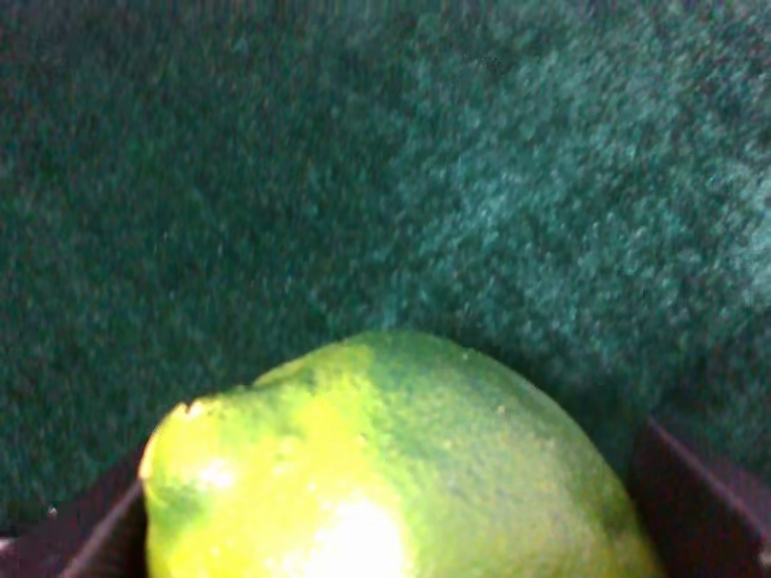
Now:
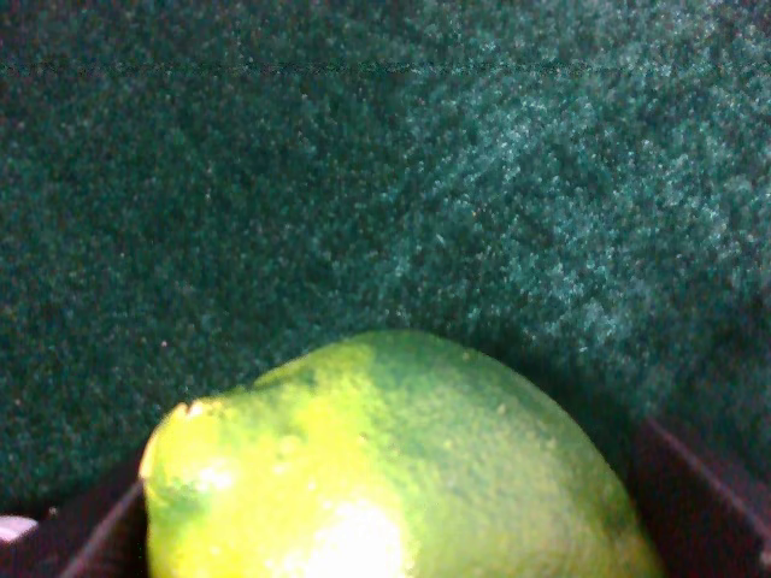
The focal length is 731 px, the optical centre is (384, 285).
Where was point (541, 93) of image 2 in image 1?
[519, 167]
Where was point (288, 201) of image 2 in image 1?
[290, 257]
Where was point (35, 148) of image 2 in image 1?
[66, 199]
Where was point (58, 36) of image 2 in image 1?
[91, 96]
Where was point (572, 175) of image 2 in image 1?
[543, 242]
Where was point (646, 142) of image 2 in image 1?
[610, 215]
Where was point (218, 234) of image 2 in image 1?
[227, 284]
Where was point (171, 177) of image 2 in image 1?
[188, 231]
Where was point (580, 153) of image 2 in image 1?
[550, 222]
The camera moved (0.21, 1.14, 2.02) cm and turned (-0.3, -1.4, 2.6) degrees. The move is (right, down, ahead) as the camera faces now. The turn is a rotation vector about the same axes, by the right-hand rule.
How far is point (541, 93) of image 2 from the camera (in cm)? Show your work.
Match in image 1: (519, 167)
Lens distortion: small
Without the rotation = (519, 167) rotated by (0.3, 1.4, -2.6) degrees = (532, 156)
Disparity in y = 156 - 93 = 63 px
Pixels from centre = 156 - 285 = -129 px
Depth = (focal length * move down - pixels from centre * move ahead) / disparity = (731 * 1.14 - (-129) * 2.02) / 63 = (833.34 - (-260.58)) / 63 = 1093.92 / 63 = 17.4 cm
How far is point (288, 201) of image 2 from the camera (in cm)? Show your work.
Match in image 1: (290, 257)
Lens distortion: small
Without the rotation = (290, 257) rotated by (0.3, 1.4, -2.6) degrees = (307, 257)
Disparity in y = 257 - 201 = 56 px
Pixels from centre = 257 - 285 = -28 px
Depth = (focal length * move down - pixels from centre * move ahead) / disparity = (731 * 1.14 - (-28) * 2.02) / 56 = (833.34 - (-56.56)) / 56 = 889.9 / 56 = 15.9 cm
